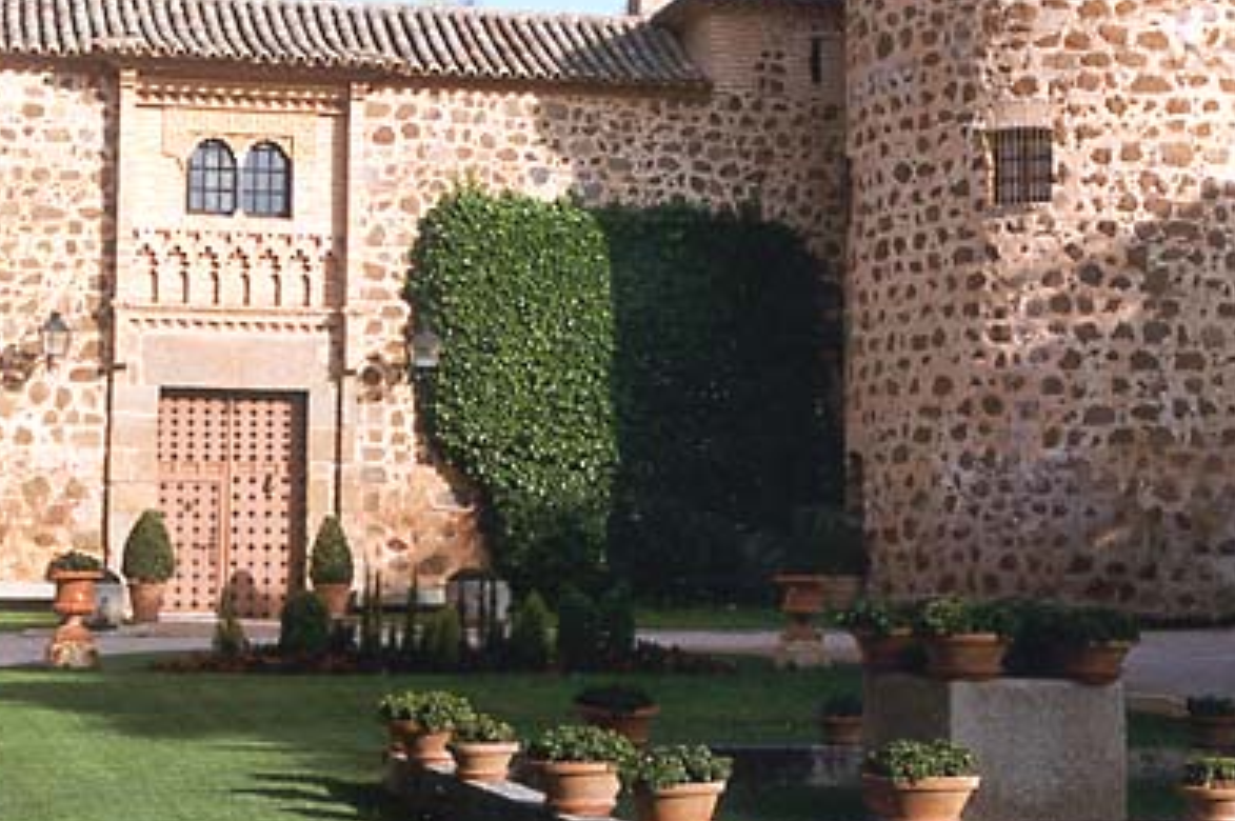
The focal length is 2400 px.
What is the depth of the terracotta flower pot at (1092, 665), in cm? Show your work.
Endpoints: (1062, 661), (1127, 661)
Physical size ≈ 27.9 cm
Size in the image = 1127 - 1062 = 65 px
Distance = focal length × physical size / size in the image = 2400 × 27.9 / 65 = 1030.2 cm
